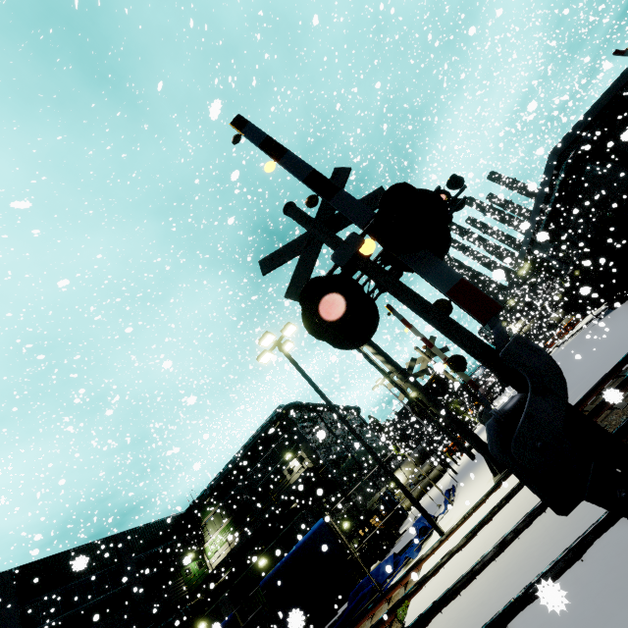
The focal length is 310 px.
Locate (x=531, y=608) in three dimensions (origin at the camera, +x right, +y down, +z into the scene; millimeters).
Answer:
(2505, 3399, 3619)

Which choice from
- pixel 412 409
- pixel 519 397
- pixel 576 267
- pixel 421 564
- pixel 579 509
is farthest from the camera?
pixel 576 267

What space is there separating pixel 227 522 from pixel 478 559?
110ft

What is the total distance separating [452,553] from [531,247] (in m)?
43.3

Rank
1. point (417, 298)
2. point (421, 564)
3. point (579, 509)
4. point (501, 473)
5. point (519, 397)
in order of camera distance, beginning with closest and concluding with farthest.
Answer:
1. point (519, 397)
2. point (417, 298)
3. point (579, 509)
4. point (421, 564)
5. point (501, 473)

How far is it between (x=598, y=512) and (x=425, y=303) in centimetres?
382

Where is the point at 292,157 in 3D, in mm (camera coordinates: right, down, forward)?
(-309, -2294, 4602)

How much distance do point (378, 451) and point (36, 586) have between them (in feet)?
120

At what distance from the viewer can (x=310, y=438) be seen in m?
32.3

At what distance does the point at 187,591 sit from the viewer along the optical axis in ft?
92.5

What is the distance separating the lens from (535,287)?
234ft

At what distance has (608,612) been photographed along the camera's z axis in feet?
8.90

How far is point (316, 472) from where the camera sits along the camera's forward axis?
29.3 meters

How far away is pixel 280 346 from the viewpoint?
49.4 feet

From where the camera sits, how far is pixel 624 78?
24.5 meters

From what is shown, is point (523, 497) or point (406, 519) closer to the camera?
point (523, 497)

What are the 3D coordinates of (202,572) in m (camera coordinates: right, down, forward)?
(-10.82, 25.13, 30.52)

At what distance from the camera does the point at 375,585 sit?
11312mm

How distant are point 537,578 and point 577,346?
29670 mm

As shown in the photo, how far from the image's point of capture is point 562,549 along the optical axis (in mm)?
4059

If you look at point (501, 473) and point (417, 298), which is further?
point (501, 473)

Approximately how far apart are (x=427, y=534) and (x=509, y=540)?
30.1 ft
